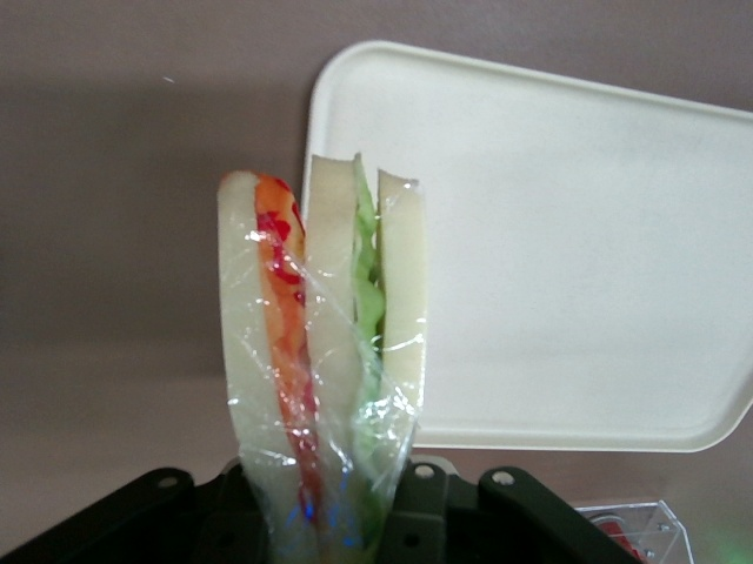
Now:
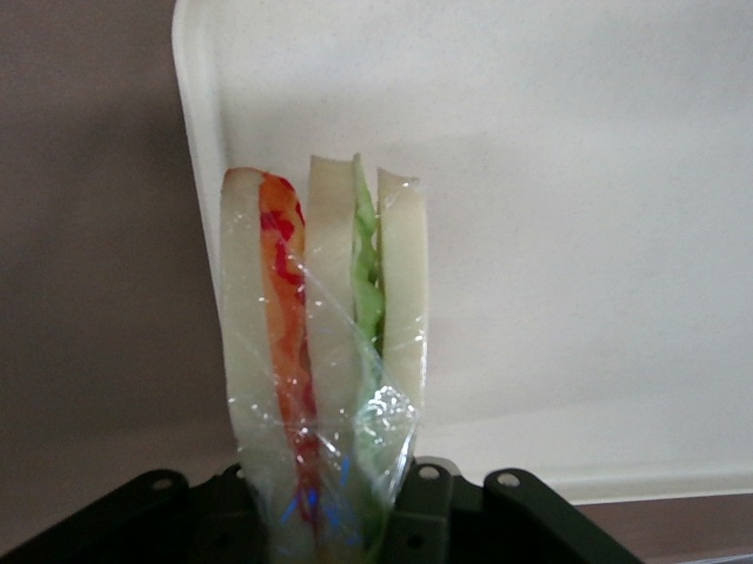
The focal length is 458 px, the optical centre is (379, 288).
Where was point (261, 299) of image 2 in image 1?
moved
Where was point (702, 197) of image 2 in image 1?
[622, 238]
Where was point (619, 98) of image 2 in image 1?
[579, 167]
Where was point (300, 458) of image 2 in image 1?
moved
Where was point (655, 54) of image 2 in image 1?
[603, 145]
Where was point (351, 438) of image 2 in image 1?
moved
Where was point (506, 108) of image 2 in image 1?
[509, 163]
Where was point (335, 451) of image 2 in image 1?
moved
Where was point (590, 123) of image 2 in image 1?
[559, 181]
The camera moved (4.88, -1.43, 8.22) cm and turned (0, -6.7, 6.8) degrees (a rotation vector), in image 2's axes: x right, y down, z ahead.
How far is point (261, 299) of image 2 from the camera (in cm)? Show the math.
Match in image 1: it moved, so can't triangulate
Estimated depth ≈ 10.6 cm
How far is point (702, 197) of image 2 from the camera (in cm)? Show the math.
Match in image 1: (622, 238)
Lens distortion: small
Corrected for the turn = (622, 238) rotated by (0, 6.7, -6.8) degrees = (687, 201)
Disparity in x = 687 − 702 = -15 px
Pixels from centre = 687 − 379 = 308 px
Depth = (focal length × move right − pixels from centre × move ahead) ÷ disparity = (458 × 4.88 − 308 × 8.22) ÷ (-15) = (2235.04 − 2531.76) ÷ (-15) = -296.72 ÷ (-15) = 19.8 cm
